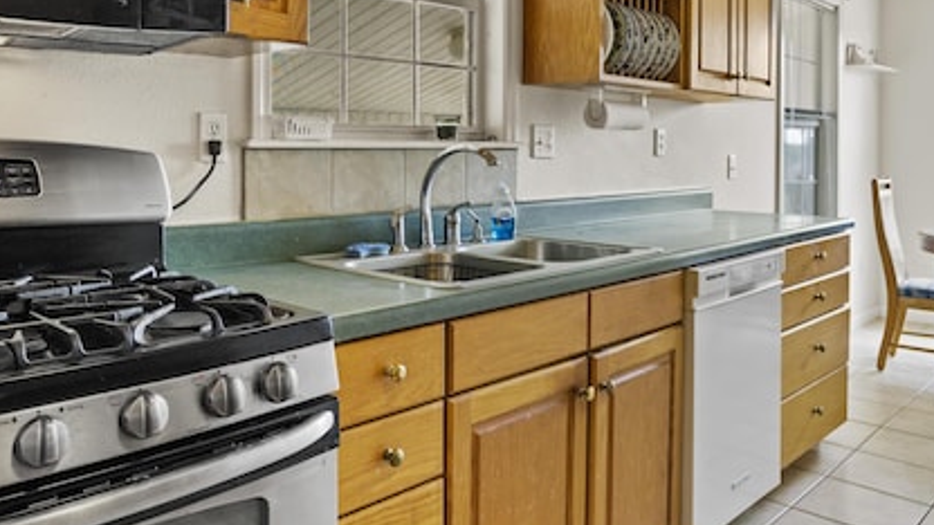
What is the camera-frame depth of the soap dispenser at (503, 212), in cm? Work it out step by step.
Opposite edges: (502, 183), (502, 241)
True span across the view ≈ 18.3 cm
Span in pixels = 241 − 183 = 58 px
Focal length ≈ 800 px
Distance = focal length × true span / span in pixels = 800 × 18.3 / 58 = 252.4 cm
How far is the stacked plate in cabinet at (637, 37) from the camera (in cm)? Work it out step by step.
Opposite edges: (641, 8), (641, 80)
True span across the view ≈ 25.2 cm
Span in pixels = 80 − 8 = 72 px
Distance = focal length × true span / span in pixels = 800 × 25.2 / 72 = 280.0 cm
